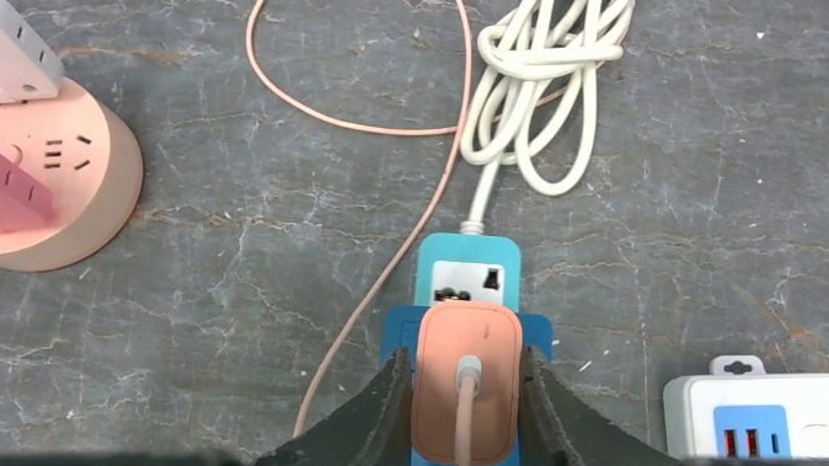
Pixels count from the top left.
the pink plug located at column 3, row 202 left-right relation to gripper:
left
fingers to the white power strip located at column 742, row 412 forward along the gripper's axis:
2.9 cm
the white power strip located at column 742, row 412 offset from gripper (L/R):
12.3 cm right
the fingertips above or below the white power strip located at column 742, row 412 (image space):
above
